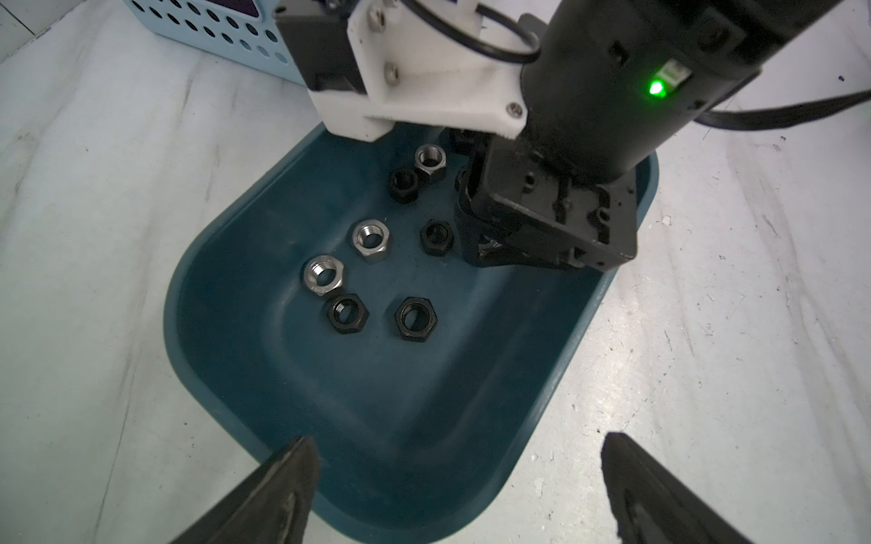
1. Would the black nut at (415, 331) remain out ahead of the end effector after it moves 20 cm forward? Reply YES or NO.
NO
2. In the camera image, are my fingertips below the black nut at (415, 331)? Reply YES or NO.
YES
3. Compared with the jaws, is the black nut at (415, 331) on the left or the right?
left
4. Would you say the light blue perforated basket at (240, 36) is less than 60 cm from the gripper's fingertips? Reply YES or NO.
YES
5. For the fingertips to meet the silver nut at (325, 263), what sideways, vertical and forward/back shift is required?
left by 7.4 cm, up by 0.8 cm, forward by 10.7 cm
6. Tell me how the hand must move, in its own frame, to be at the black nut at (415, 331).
left by 1.8 cm, down by 2.2 cm, forward by 8.3 cm
